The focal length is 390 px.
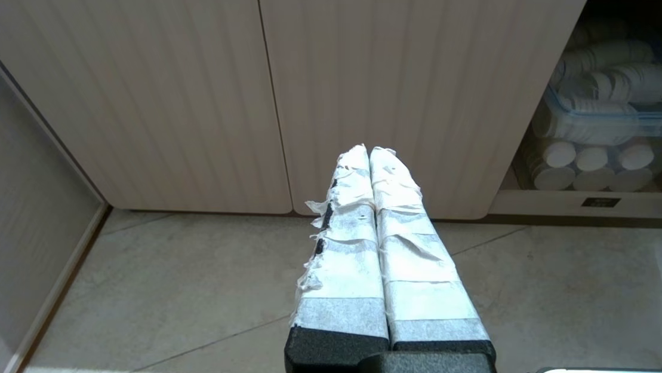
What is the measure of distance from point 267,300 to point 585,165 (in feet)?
2.297

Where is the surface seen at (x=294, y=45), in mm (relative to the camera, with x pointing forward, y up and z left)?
(548, 198, 51)

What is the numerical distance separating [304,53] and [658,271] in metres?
0.848

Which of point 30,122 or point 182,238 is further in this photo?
point 182,238

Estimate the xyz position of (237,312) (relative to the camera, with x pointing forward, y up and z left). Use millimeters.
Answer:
(770, -250, 184)

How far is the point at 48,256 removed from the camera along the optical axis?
2.540 feet

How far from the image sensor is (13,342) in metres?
0.705

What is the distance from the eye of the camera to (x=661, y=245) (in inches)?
32.85

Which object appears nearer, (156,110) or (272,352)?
(156,110)

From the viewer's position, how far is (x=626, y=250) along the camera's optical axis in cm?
83.2

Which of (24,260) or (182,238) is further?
(182,238)

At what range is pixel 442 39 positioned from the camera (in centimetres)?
52.8

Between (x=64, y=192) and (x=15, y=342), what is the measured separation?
289 mm

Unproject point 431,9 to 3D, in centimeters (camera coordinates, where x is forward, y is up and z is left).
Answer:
(49.7, 22.9, -13.0)

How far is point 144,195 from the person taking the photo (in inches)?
33.58

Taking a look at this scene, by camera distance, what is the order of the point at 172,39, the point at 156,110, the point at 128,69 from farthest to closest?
the point at 156,110 → the point at 128,69 → the point at 172,39

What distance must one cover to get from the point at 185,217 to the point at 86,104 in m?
0.353

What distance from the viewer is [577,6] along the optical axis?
0.483m

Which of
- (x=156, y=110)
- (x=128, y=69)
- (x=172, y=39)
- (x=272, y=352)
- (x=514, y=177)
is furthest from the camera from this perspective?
(x=514, y=177)

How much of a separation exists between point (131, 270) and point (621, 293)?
1.022 metres

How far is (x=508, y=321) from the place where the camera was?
742 millimetres

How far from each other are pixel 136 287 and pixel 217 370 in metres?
0.263

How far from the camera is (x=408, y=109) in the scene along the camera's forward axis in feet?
2.048
